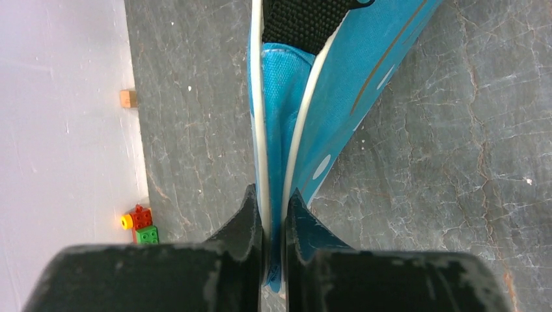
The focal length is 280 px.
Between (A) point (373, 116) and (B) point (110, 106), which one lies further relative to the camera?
(B) point (110, 106)

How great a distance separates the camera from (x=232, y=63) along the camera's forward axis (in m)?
0.359

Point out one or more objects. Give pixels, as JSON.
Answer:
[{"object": "blue fabric", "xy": [338, 84]}]

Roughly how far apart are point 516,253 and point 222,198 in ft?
1.106

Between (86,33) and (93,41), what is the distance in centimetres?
1.5

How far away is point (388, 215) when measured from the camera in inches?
11.06

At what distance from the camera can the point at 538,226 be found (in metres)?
0.216

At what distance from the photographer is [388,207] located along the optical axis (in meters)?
0.279

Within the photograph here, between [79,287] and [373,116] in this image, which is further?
[373,116]

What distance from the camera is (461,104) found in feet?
0.753

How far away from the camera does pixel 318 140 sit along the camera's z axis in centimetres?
11.9

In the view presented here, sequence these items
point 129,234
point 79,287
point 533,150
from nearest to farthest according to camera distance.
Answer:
1. point 79,287
2. point 533,150
3. point 129,234

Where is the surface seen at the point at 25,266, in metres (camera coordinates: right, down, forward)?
(-0.383, 0.165, 0.419)

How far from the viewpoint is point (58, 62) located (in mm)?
429

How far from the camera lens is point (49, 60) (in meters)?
0.422

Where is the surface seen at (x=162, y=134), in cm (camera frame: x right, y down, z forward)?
(-19.9, -3.8, 47.3)

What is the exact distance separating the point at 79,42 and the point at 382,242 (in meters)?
0.534

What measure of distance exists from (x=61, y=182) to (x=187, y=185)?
0.653ft
